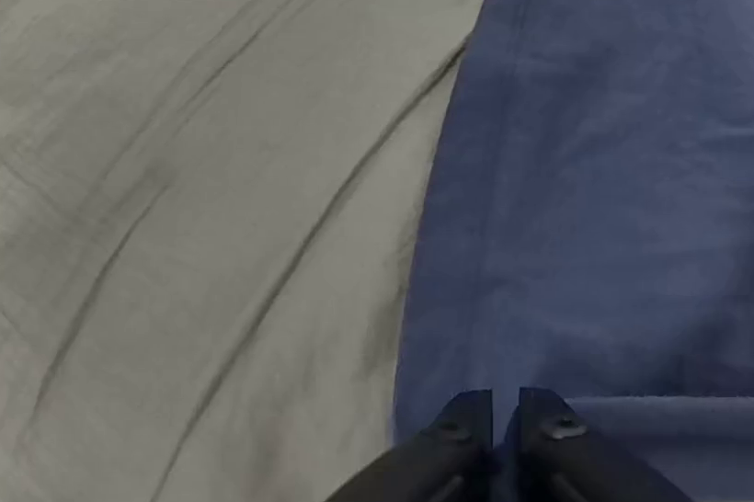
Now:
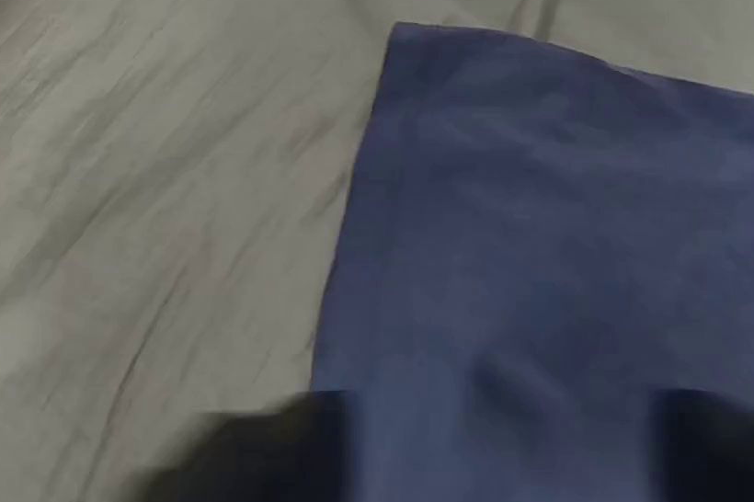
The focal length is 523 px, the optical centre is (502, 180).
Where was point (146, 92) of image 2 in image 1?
out of view
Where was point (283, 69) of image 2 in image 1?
out of view
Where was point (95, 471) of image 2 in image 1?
out of view
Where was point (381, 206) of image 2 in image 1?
out of view
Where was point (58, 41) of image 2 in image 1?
out of view
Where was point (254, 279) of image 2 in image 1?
out of view
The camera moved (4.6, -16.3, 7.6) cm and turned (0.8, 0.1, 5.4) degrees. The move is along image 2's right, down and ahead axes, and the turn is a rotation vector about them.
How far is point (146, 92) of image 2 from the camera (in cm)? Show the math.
Same point in image 1: out of view, so can't triangulate
Depth by eye ≈ 20.0 cm
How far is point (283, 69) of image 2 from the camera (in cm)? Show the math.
Same point in image 1: out of view, so can't triangulate
Depth by eye ≈ 21.4 cm
